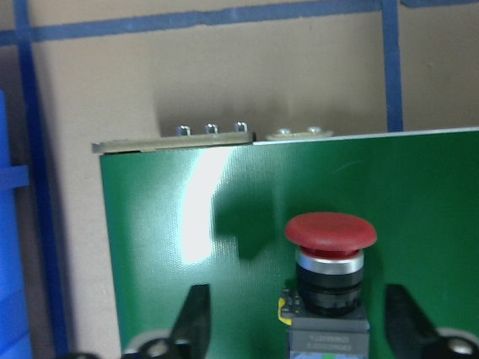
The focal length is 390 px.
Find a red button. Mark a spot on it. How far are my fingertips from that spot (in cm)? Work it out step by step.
Where the fingertips would meet: at (302, 301), depth ≈ 16.0 cm
Red button: at (338, 233), depth ≈ 17.5 cm
Forward = object depth − fingertip depth = 17.5 − 16.0 = 1.5 cm
Right of the fingertips ≈ 1.7 cm
Down from the fingertips ≈ -2.5 cm
Total distance = √(forward² + right² + down²) = √(1.5² + 1.7² + (-2.5)²) = 3.4 cm
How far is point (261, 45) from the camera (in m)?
0.254
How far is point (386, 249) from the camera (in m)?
0.192
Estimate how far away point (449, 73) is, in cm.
24.9
